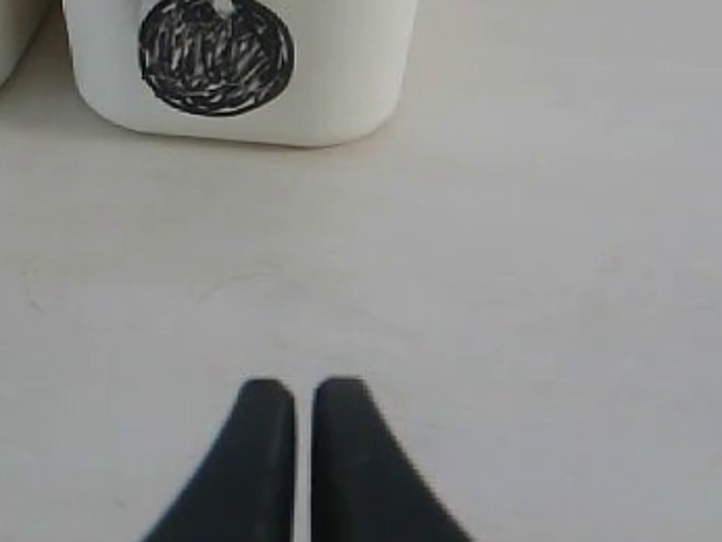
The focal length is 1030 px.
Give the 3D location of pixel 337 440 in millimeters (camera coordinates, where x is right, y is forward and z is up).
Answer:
(-2, 102, -16)

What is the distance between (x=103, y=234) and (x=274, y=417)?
0.327 m

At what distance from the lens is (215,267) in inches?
16.04

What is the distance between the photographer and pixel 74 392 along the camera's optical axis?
35.3cm

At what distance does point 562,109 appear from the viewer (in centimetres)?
52.1

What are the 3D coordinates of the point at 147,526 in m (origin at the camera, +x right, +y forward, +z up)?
(-0.064, 0.317, -0.076)

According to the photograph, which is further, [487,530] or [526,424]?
[526,424]

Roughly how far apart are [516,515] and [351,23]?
0.209m

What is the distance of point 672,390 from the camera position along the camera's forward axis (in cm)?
37.8

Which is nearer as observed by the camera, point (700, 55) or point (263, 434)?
point (263, 434)

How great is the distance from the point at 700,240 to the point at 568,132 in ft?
0.297

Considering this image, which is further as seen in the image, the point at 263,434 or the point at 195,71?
the point at 195,71

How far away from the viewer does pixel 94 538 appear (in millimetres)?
312

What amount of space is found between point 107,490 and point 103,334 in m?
0.068

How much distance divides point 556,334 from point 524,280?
1.19 inches

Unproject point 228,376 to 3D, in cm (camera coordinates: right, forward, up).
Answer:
(-4.7, 36.5, -3.7)

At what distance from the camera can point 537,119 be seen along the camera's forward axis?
51.0 cm

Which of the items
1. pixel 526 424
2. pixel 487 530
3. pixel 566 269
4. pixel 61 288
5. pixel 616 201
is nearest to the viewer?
pixel 487 530

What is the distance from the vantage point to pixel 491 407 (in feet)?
1.195

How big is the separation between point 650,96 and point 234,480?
485mm

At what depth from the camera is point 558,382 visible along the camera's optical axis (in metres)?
0.376

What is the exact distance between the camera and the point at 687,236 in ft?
1.468

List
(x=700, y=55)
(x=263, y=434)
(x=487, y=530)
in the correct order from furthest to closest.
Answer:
(x=700, y=55)
(x=487, y=530)
(x=263, y=434)
